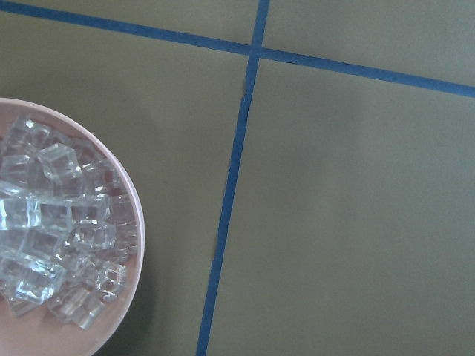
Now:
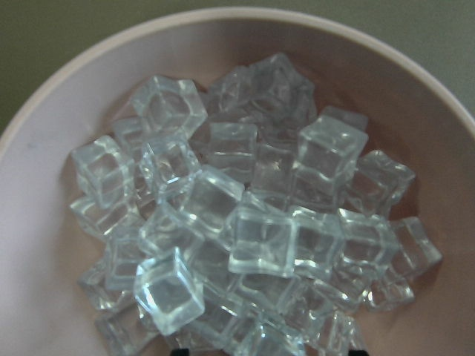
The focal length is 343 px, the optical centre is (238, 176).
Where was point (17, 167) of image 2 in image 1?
out of view
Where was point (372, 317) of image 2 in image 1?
[128, 260]
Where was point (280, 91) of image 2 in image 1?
[29, 134]
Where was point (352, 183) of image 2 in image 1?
[84, 178]
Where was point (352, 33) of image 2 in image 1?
[25, 103]
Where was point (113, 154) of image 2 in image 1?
out of view
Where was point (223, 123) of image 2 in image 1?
[9, 156]
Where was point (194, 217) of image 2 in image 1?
out of view
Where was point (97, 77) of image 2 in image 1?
out of view
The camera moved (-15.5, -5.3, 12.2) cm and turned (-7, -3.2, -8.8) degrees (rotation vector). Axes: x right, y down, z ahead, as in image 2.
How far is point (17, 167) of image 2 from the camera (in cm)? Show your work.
In image 1: out of view, so can't triangulate
Depth ≈ 12.9 cm
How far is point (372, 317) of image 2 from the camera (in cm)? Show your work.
In image 1: (128, 260)
Lens distortion: small
With the camera's turn undone = (128, 260) rotated by (7, 3.2, 8.8) degrees = (143, 200)
Shift in x = 143 - 372 = -229 px
Pixels from centre = 143 - 238 = -95 px
Depth = (focal length · move right - pixels from centre · move ahead) / shift = (343 · (-15.5) - (-95) · 12.2) / (-229) = (-5316.5 - (-1159)) / (-229) = -4157.5 / (-229) = 18.2 cm
